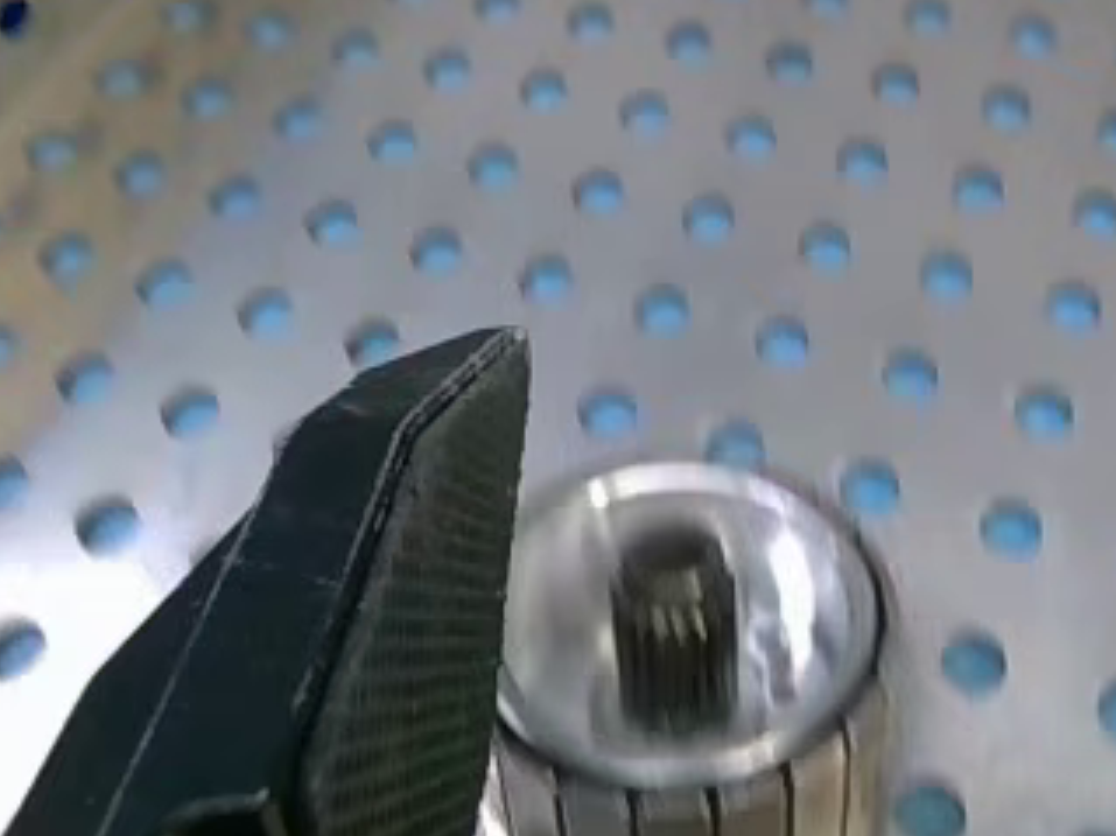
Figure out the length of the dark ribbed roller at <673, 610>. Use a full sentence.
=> In real life, the dark ribbed roller at <673, 610> is about 16mm long.
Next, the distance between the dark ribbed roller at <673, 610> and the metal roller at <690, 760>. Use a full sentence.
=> Measured in 3D, the distance from the dark ribbed roller at <673, 610> to the metal roller at <690, 760> is 11mm.
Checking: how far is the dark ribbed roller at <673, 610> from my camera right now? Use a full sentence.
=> Along the camera's viewing axis, the dark ribbed roller at <673, 610> is 105mm out.
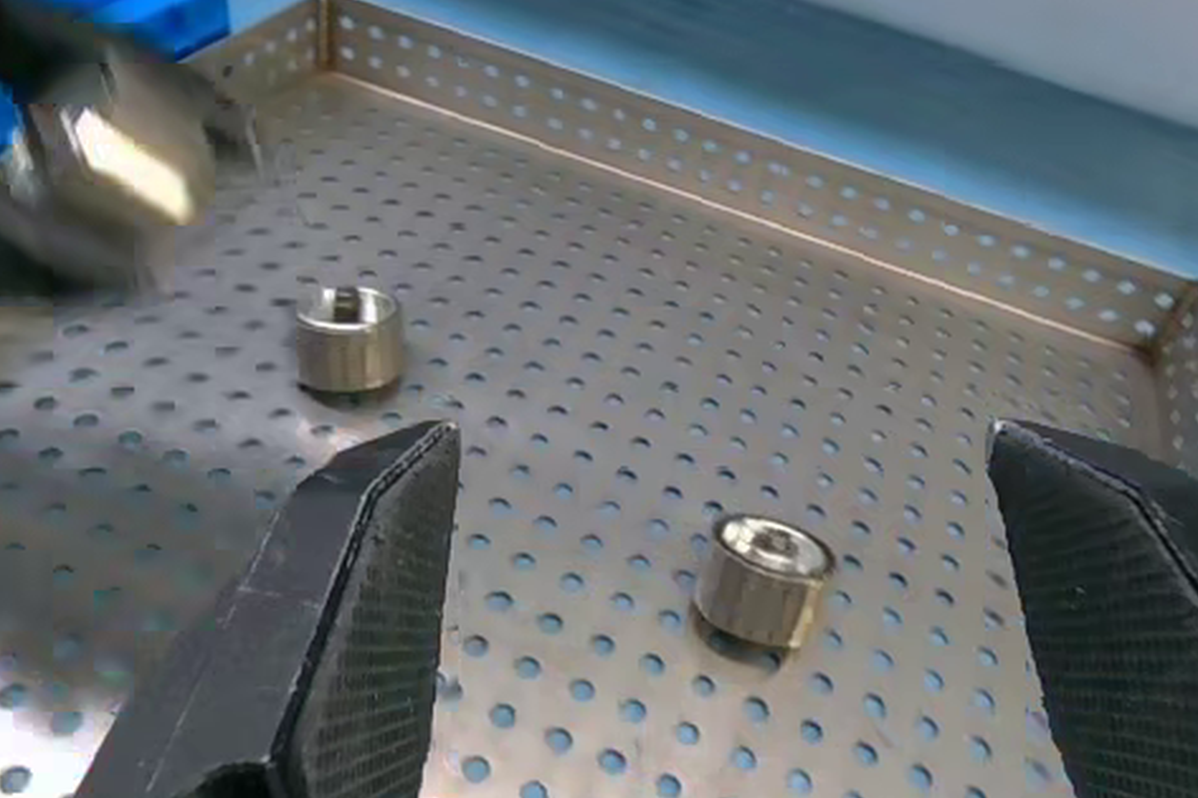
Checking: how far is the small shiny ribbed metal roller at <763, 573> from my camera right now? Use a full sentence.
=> Along the camera's viewing axis, the small shiny ribbed metal roller at <763, 573> is 263mm out.
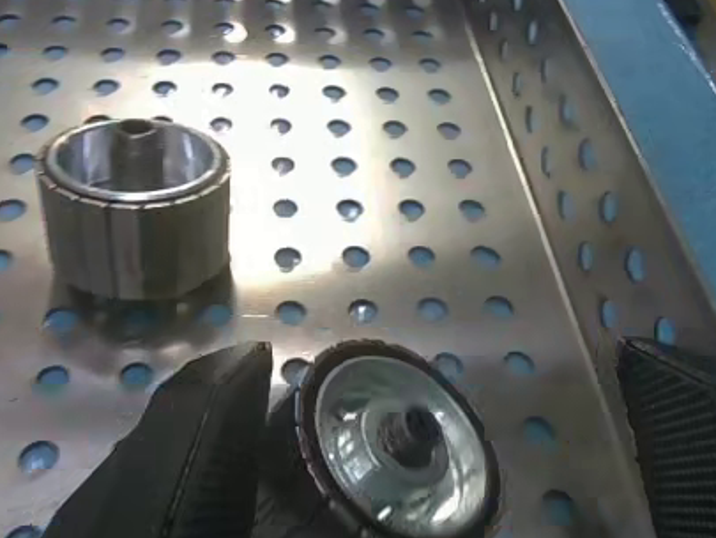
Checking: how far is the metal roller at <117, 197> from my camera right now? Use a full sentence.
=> Along the camera's viewing axis, the metal roller at <117, 197> is 119mm out.
